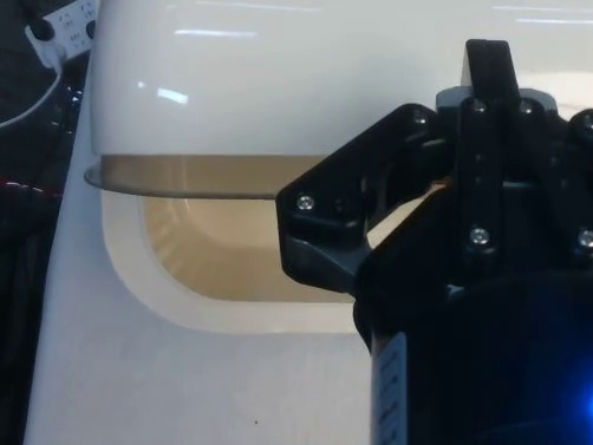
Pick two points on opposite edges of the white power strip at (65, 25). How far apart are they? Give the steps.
True size ~ 8.6 cm
Edges: (58, 10), (79, 53)
Size in the image = sqrt((79 - 58)**2 + (53 - 10)**2) = 48 px
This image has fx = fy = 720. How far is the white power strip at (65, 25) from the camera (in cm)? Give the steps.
Distance = focal length * true size / size in the image = 720 * 8.6 / 48 = 129.0 cm
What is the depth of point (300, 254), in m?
0.160
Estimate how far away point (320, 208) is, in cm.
15.7
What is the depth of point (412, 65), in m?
0.307
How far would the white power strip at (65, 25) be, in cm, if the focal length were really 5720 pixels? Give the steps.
Distance = focal length * true size / size in the image = 5720 * 8.6 / 48 = 1024.8 cm
